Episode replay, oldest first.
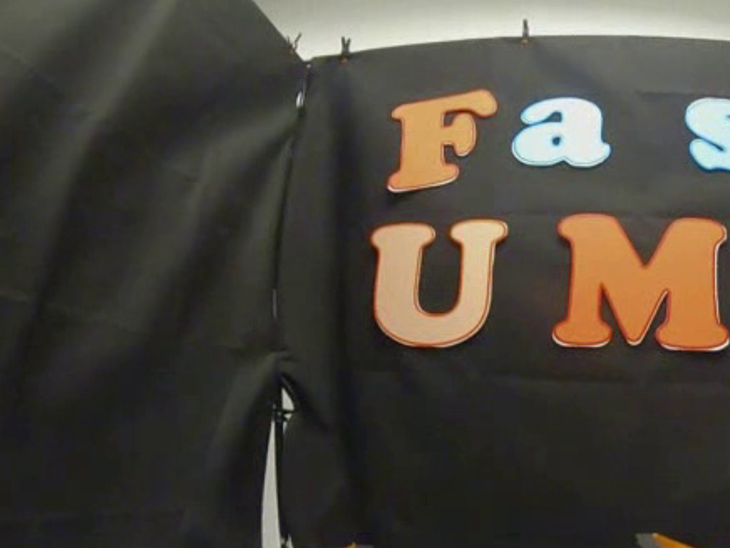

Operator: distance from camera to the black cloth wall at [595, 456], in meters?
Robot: 1.04 meters.
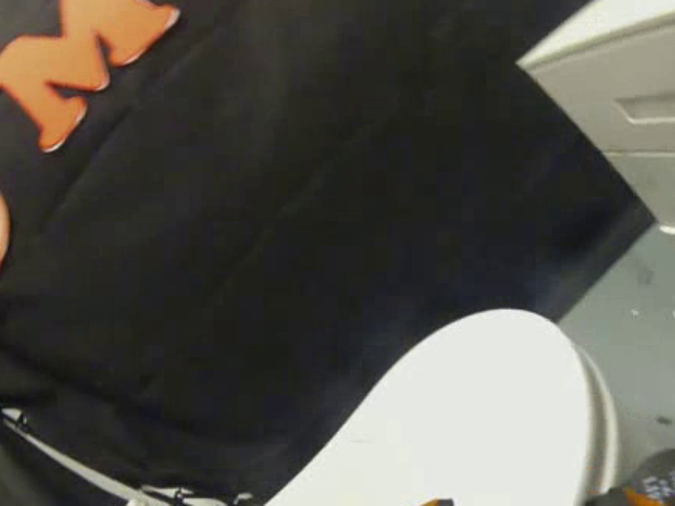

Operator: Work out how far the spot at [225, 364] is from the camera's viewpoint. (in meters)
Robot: 1.24 meters.
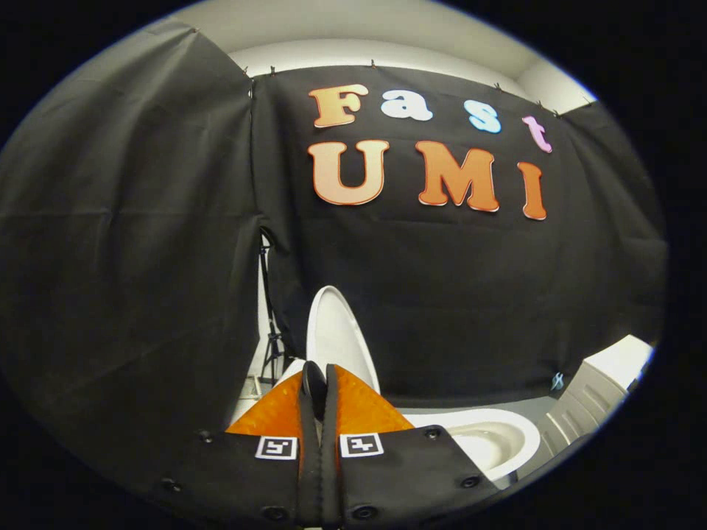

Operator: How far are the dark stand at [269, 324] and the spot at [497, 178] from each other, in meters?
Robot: 1.46 meters.
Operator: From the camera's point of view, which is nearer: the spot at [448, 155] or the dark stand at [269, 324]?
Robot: The spot at [448, 155].
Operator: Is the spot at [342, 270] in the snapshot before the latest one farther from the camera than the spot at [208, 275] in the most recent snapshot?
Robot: Yep.
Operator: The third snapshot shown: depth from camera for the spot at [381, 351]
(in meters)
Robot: 1.18 meters.
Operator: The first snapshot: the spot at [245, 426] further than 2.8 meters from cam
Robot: Nope.
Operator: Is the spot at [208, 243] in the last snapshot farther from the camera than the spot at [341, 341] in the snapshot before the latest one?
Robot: Nope.
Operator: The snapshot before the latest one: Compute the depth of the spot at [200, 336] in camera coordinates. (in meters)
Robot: 1.21 meters.
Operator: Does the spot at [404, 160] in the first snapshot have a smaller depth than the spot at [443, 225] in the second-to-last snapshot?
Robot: Nope.
